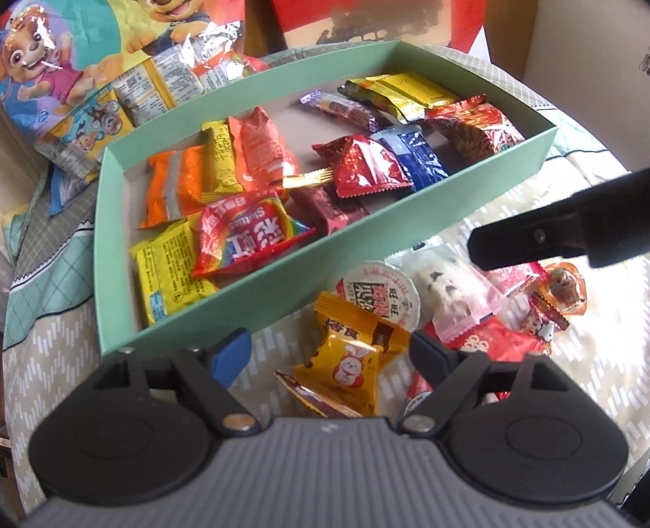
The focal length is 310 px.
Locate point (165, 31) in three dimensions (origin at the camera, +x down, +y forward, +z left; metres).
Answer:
(-0.277, 0.249, 0.192)

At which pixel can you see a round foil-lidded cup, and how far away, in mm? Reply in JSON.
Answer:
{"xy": [382, 295], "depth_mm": 168}

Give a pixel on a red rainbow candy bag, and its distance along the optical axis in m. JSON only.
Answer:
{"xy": [246, 238], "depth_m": 0.195}

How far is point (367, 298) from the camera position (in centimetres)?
17.4

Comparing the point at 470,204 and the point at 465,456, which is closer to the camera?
the point at 465,456

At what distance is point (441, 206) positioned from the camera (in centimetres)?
18.6

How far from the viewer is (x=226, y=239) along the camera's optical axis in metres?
0.196

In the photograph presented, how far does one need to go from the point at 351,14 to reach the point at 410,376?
51.8cm

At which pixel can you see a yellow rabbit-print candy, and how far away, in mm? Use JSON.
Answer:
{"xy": [349, 358], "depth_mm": 149}

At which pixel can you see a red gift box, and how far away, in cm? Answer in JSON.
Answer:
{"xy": [366, 15], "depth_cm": 38.6}

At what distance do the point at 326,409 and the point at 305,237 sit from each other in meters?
0.106

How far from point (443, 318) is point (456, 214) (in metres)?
0.087

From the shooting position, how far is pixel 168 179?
0.788 ft

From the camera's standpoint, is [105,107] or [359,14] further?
[359,14]

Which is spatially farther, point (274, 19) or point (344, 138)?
point (274, 19)

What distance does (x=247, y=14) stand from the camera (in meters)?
0.331

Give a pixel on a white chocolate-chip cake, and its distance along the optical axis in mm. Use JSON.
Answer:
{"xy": [453, 295], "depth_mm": 163}

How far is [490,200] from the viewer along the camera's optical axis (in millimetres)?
227

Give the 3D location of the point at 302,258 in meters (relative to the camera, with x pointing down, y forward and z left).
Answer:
(-0.003, 0.151, 0.011)

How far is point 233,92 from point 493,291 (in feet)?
0.997

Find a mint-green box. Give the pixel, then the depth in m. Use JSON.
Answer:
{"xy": [118, 241], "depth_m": 0.208}

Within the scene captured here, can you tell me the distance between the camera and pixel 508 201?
22.8 cm

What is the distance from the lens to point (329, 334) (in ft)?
0.513
